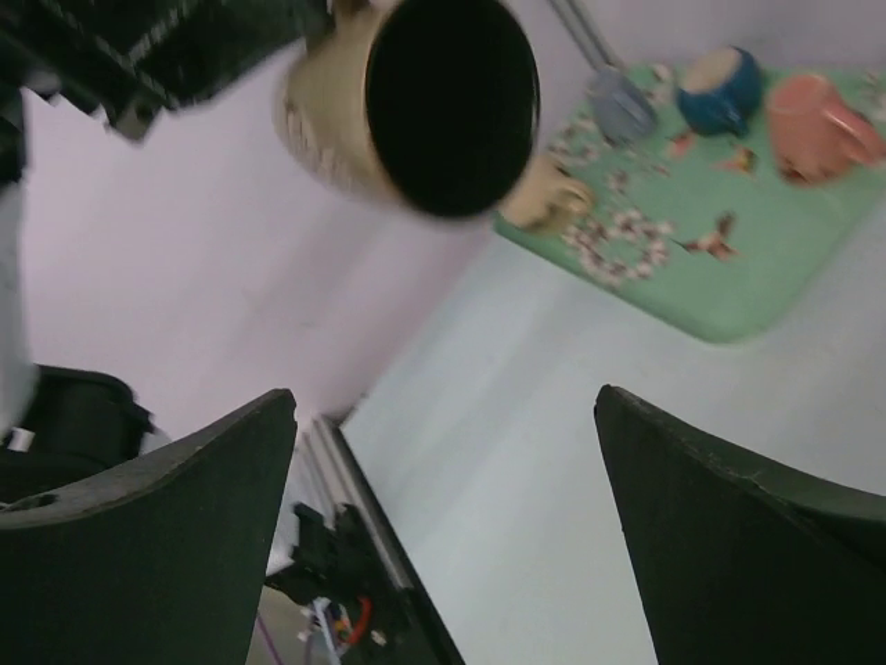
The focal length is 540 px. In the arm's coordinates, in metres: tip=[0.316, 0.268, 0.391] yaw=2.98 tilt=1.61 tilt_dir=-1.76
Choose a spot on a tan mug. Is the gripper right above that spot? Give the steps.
Tan mug: pixel (407, 107)
Spot straight below the gripper: (801, 641)
Error right in the image: about 0.012 m (measured parallel to the ground, though from here the point appears left of the landing spot)
Error up in the image: about 0.097 m
Image right, in the arm's axes = (cos(yaw), sin(yaw)) = (cos(2.98), sin(2.98)) = (-0.987, 0.161)
Image up, in the arm's axes = (-sin(yaw), cos(yaw)) = (-0.161, -0.987)
Move = error right * image right + error up * image up = 0.012 * (-0.987, 0.161) + 0.097 * (-0.161, -0.987) = (-0.027, -0.094) m
Goal = tip + move = (0.316, 0.268) + (-0.027, -0.094) = (0.289, 0.174) m
Distance to move = sqrt((-0.027)^2 + (-0.094)^2) = 0.098 m
Lined up (within 0.02 m)? 0.098 >= 0.02, so no
